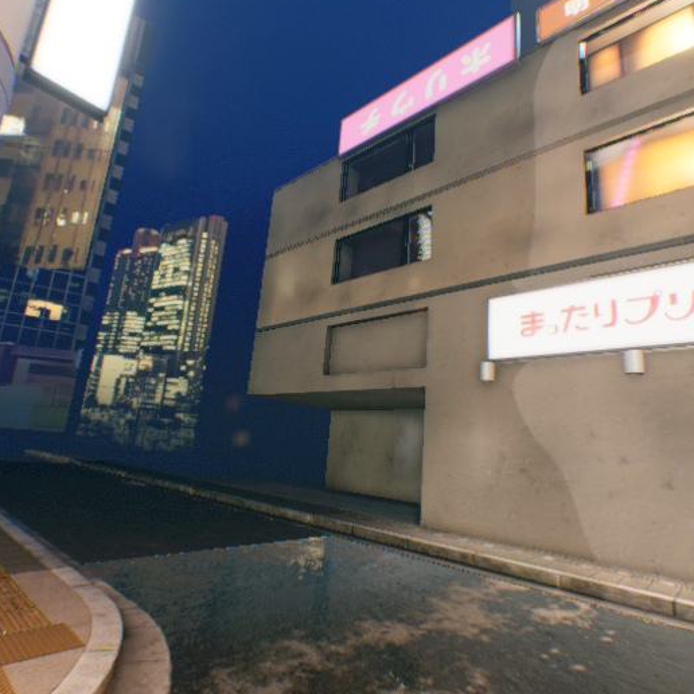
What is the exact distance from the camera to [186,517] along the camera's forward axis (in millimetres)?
9675

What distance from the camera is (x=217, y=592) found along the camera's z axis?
502 cm

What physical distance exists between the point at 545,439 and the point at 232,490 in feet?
32.1

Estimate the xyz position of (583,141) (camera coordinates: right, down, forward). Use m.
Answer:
(5.18, -4.51, 9.58)

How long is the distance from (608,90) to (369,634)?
11282 mm

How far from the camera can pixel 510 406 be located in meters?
9.29

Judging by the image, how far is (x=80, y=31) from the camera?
8.19m

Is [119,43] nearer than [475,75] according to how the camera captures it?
Yes

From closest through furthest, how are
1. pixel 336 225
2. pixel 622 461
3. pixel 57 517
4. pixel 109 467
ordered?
pixel 622 461 → pixel 57 517 → pixel 336 225 → pixel 109 467

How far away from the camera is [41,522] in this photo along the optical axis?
7.86 m

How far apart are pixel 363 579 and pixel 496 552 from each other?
9.72ft

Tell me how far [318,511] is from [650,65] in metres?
12.7

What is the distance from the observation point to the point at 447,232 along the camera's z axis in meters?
11.5

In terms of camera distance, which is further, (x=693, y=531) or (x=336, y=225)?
(x=336, y=225)

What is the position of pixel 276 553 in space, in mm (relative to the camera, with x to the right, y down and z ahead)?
(-1175, 3429, 7104)

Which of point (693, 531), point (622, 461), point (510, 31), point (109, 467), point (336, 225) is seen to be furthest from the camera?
point (109, 467)

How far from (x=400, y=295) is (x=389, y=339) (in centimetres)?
129

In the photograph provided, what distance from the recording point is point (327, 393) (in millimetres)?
13646

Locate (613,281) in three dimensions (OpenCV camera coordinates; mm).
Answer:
(5084, -1240, 8294)

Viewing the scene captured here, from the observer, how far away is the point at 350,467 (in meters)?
17.6

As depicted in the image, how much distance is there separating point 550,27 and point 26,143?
101ft

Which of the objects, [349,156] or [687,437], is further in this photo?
[349,156]

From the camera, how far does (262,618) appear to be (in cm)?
440
